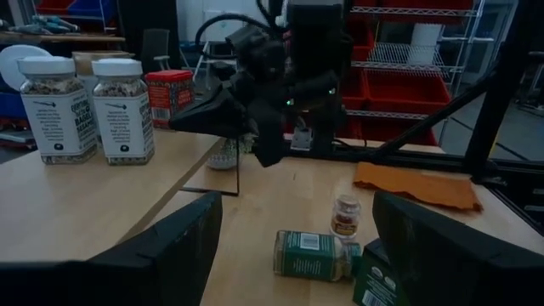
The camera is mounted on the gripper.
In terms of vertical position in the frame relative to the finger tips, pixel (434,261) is further down.
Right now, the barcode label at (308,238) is 10.3 inches from the gripper tips.
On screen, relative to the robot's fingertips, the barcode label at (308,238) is lower.
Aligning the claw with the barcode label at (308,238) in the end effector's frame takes 1.3 inches to the right and 6.5 inches down.
